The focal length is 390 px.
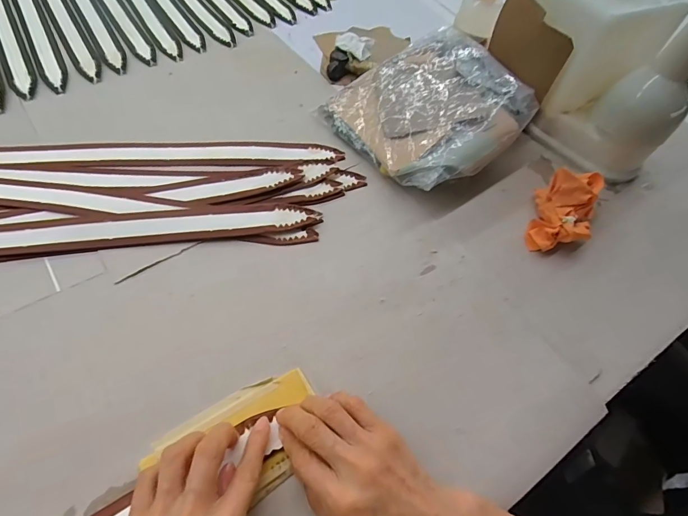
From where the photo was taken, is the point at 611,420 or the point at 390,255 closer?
the point at 390,255

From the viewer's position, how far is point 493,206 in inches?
18.86

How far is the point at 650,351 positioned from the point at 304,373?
0.327m

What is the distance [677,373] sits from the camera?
3.736 ft

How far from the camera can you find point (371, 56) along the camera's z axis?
594 millimetres

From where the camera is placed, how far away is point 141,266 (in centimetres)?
39.7

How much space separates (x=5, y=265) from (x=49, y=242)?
4.3 cm

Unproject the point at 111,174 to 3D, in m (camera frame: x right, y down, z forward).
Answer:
(-0.267, -0.097, 0.453)

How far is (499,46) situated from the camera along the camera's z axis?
0.544 metres

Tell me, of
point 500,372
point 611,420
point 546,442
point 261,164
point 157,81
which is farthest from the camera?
point 611,420

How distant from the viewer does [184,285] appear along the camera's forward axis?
0.390 meters

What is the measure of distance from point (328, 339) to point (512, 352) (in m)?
0.172

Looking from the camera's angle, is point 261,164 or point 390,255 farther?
point 261,164

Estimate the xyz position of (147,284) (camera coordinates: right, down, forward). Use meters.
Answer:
(-0.193, 0.026, 0.387)

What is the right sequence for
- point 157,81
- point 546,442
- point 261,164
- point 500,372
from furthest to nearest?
point 157,81, point 261,164, point 500,372, point 546,442

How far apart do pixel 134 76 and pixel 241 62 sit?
151 mm

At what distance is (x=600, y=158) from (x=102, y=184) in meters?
0.601

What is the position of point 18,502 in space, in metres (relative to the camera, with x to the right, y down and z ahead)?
(-0.233, 0.175, 0.282)

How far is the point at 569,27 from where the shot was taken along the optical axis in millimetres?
463

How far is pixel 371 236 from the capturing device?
436mm

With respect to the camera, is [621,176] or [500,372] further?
[621,176]

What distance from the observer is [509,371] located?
1.166 ft

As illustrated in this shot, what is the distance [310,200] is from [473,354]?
237 millimetres
